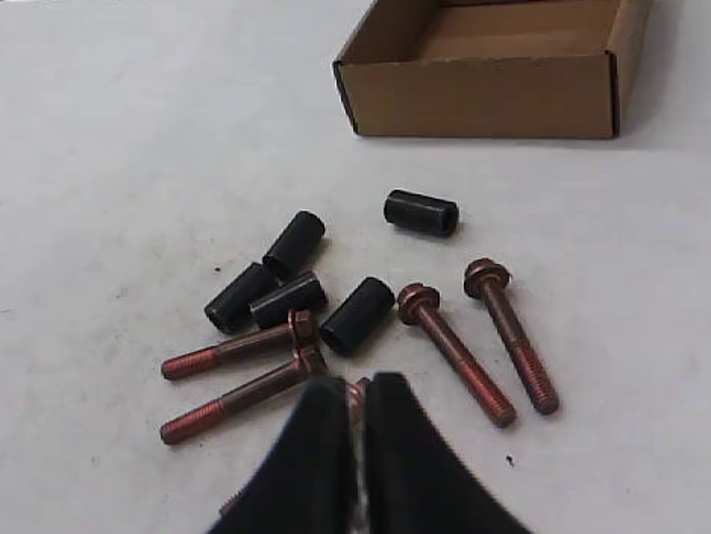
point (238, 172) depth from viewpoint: 43.9 cm
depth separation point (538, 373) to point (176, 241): 12.7 cm
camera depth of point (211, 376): 32.8 cm
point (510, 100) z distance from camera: 38.0 cm
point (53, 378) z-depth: 35.4 cm
